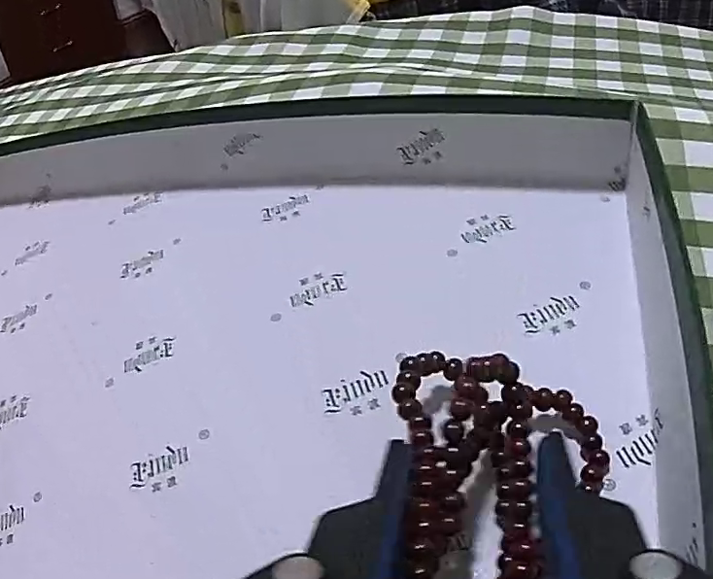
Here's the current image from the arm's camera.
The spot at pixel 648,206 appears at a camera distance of 15.4cm.
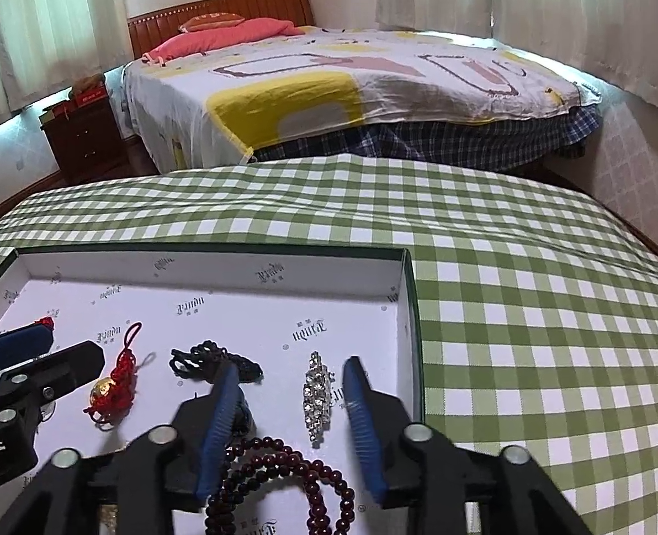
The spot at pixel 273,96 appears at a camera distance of 38.2cm.
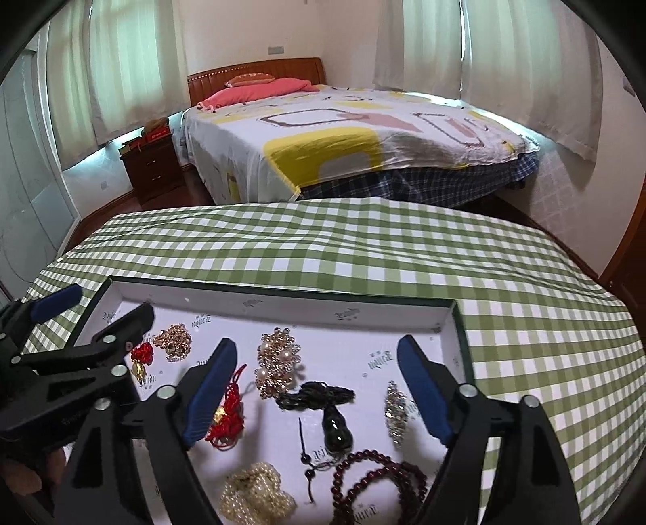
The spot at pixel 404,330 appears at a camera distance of 17.1cm.
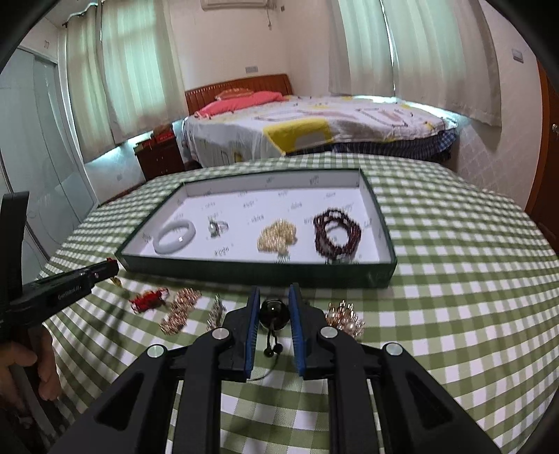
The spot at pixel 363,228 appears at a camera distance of 23.8cm.
